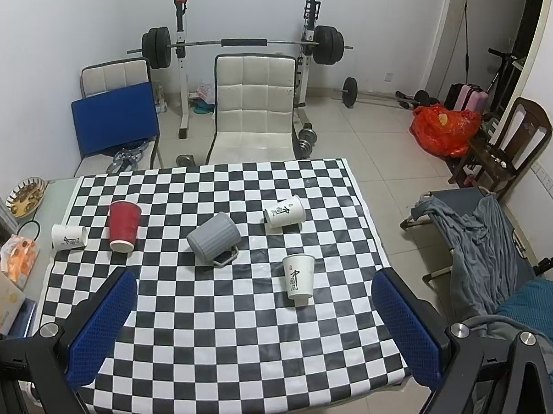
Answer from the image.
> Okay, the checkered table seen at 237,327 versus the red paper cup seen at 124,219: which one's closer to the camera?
The checkered table
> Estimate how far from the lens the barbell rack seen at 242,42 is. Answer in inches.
75.0 in
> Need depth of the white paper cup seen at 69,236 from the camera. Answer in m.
0.613 m
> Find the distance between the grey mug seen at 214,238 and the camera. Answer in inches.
24.4 in
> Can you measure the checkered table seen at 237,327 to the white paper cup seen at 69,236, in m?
0.480 m
